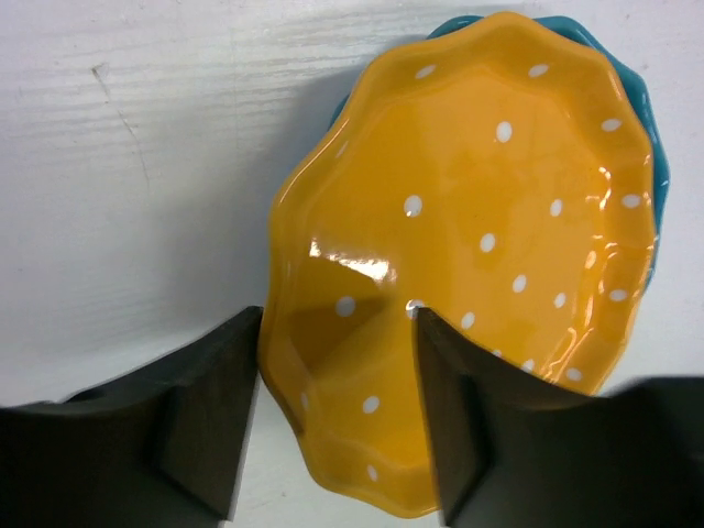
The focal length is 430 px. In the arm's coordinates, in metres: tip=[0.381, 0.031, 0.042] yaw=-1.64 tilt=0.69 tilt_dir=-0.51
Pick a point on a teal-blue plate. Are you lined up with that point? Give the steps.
Teal-blue plate: at (661, 176)
Where the gripper would land if lowered straight down: (334, 312)
Gap right in the image ≈ 0.162 m
Gap up in the image ≈ 0.042 m
Image right, in the arm's axes = (cos(yaw), sin(yaw)) = (cos(-1.64), sin(-1.64)) = (-0.069, -0.998)
Image up, in the arm's axes = (-sin(yaw), cos(yaw)) = (0.998, -0.069)
Move = gap right × image right + gap up × image up = 0.162 × (-0.069, -0.998) + 0.042 × (0.998, -0.069) = (0.031, -0.165) m
New position = tip + move = (0.381, 0.031) + (0.031, -0.165) = (0.412, -0.134) m
Distance to move = √(0.031² + (-0.165)²) = 0.168 m
Lined up (within 0.02 m)? 0.168 ≥ 0.02, so no
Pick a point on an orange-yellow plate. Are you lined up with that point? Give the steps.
Orange-yellow plate: at (473, 220)
Where the gripper would land if lowered straight down: (334, 312)
Gap right in the image ≈ 0.061 m
Gap up in the image ≈ 0.028 m
Image right, in the arm's axes = (cos(yaw), sin(yaw)) = (cos(-1.64), sin(-1.64)) = (-0.069, -0.998)
Image up, in the arm's axes = (-sin(yaw), cos(yaw)) = (0.998, -0.069)
Move = gap right × image right + gap up × image up = 0.061 × (-0.069, -0.998) + 0.028 × (0.998, -0.069) = (0.024, -0.063) m
New position = tip + move = (0.381, 0.031) + (0.024, -0.063) = (0.405, -0.032) m
Distance to move = √(0.024² + (-0.063)²) = 0.067 m
Lined up (within 0.02 m)? 0.067 ≥ 0.02, so no
